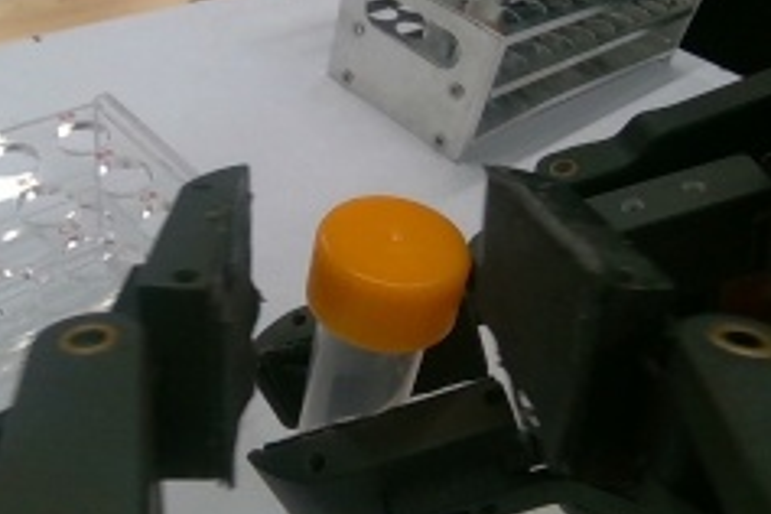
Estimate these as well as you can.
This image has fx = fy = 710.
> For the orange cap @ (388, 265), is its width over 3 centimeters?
No.
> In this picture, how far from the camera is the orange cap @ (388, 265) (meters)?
0.093 meters.
